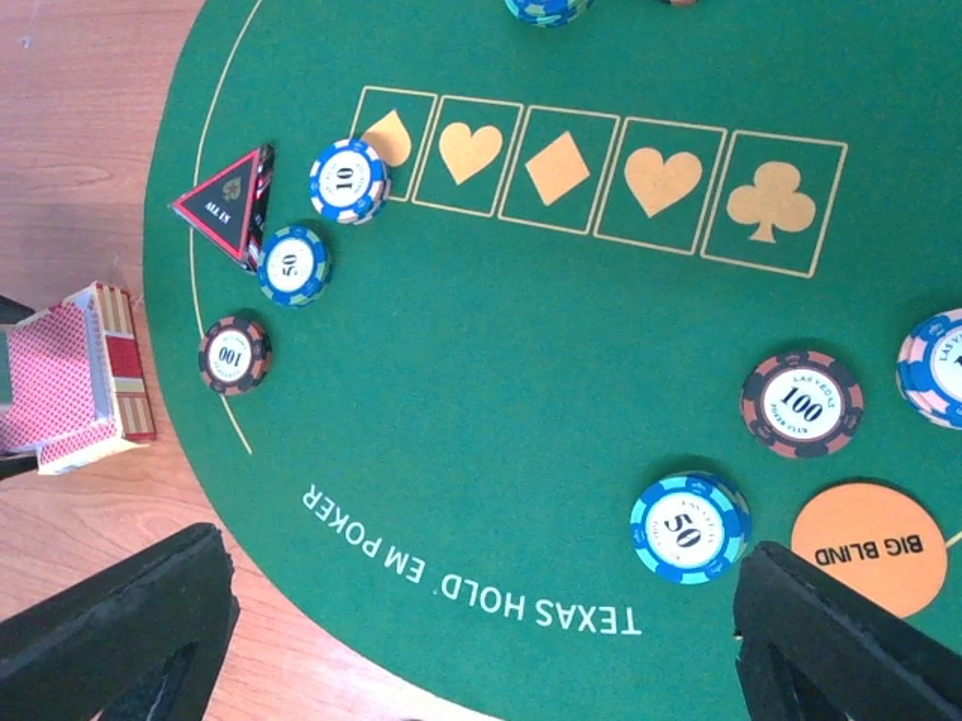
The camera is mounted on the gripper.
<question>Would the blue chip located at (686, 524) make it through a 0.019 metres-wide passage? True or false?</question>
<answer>false</answer>
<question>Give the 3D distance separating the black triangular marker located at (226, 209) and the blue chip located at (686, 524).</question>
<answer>26.9 centimetres</answer>
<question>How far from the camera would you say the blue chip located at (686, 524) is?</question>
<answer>22.2 centimetres</answer>
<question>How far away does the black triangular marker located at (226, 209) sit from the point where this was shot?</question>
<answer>30.8 centimetres</answer>
